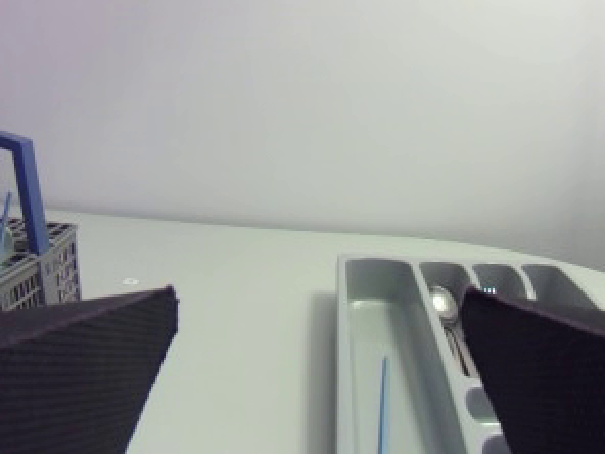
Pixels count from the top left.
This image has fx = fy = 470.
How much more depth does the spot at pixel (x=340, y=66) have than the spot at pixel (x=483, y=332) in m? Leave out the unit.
0.647

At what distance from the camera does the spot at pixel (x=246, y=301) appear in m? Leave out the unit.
0.544

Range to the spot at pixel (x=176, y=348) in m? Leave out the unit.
0.432

